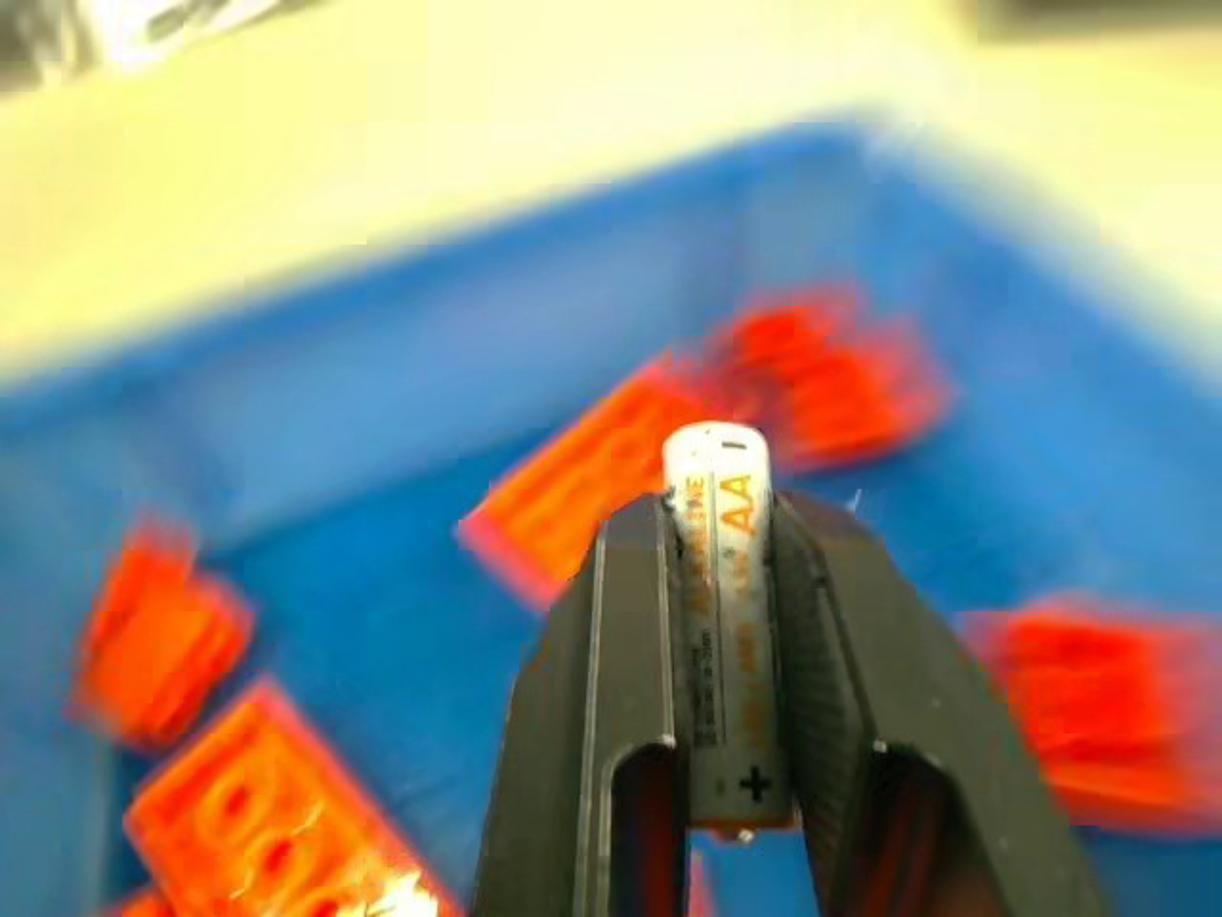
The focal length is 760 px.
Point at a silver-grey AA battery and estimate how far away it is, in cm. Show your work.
Position in the image: (724, 608)
Opposite edges: (714, 422), (739, 826)
Size in pixels = √((739 - 714)² + (826 - 422)²) = 405 px
Actual size ≈ 4.5 cm
Distance from the camera = focal length · actual size / size in pixels = 760 · 4.5 / 405 = 8.4 cm
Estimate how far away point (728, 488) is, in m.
0.090
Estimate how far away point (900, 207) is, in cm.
17.5
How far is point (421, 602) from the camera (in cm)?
18.1
